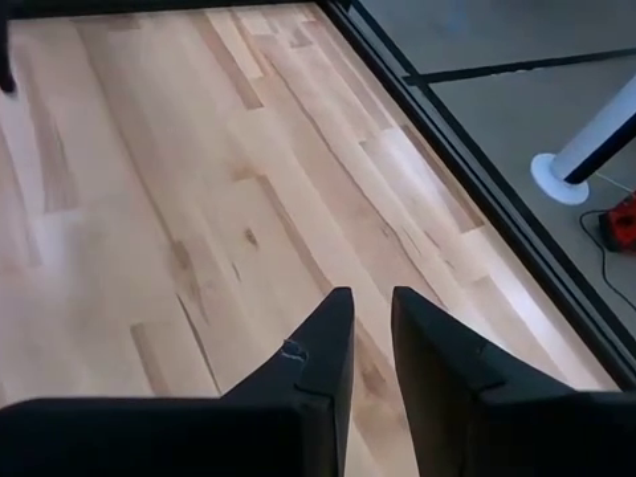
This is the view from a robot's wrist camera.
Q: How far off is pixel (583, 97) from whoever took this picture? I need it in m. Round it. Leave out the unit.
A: 2.42
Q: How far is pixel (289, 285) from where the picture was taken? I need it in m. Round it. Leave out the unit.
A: 0.41
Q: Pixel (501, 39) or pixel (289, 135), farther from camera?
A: pixel (501, 39)
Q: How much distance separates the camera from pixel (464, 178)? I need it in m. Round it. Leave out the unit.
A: 0.53
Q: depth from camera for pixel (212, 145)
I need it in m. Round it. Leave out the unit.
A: 0.48
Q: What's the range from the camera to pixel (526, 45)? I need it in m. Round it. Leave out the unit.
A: 2.59
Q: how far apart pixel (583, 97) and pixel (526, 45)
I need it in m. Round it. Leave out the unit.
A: 0.48
